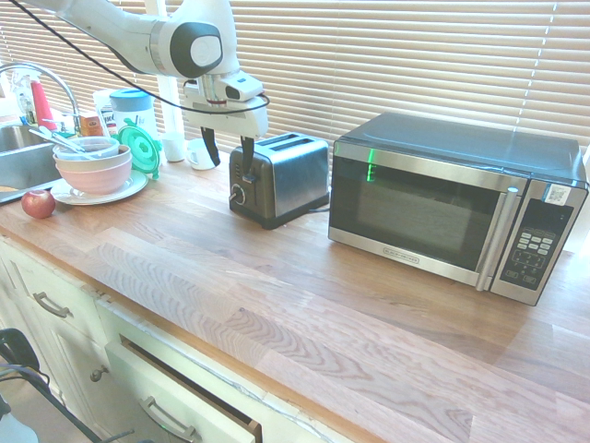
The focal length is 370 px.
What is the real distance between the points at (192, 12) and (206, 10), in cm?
2.9
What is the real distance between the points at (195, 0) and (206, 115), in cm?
22.5
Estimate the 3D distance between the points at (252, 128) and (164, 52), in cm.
21.0
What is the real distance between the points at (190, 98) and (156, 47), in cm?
18.7
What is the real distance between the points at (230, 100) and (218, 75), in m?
0.049
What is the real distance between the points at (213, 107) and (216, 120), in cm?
2.6
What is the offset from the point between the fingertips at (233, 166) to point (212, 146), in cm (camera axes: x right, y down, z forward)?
-4.5, -4.3, -1.6
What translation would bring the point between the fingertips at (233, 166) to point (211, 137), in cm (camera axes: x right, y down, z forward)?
-4.4, -6.1, -3.1
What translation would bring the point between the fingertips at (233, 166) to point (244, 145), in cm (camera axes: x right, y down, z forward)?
3.5, -3.5, -6.9
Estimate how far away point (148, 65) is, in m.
0.628
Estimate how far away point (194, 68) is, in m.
0.608
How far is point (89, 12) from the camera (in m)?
0.547
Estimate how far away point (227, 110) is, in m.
0.746
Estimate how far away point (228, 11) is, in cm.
64.5
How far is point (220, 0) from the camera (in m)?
0.628
